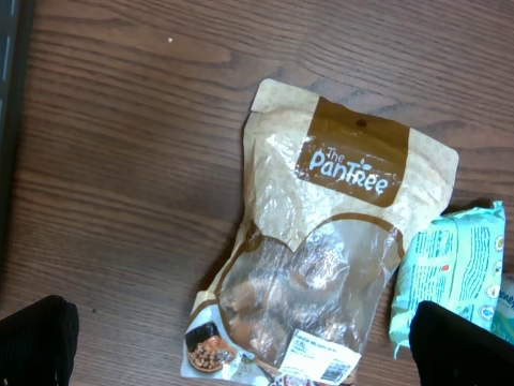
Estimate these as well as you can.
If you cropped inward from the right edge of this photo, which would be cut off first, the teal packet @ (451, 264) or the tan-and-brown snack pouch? The teal packet
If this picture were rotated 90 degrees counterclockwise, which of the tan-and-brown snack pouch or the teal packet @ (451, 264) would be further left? The tan-and-brown snack pouch
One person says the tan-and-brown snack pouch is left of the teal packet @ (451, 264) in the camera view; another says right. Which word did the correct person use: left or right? Left
